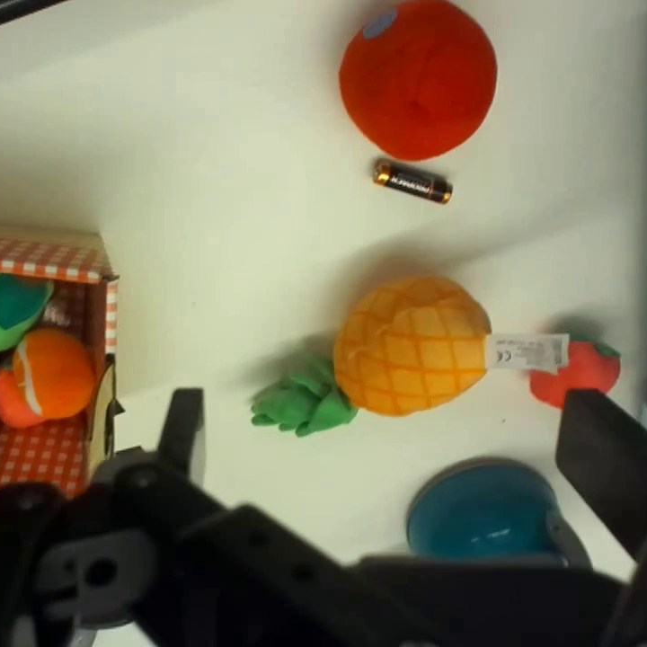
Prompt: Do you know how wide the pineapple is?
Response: About 9.2 centimetres

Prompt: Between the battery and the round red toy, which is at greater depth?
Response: The battery

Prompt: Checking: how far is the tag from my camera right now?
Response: About 39.7 centimetres

